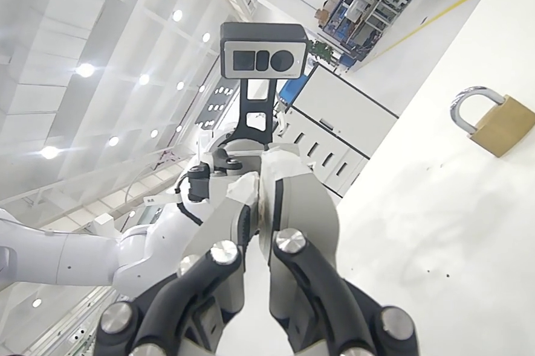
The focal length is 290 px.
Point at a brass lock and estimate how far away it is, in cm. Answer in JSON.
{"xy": [503, 126], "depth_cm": 23.2}
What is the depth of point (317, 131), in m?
2.018
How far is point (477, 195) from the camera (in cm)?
24.2
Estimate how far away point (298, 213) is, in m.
0.096
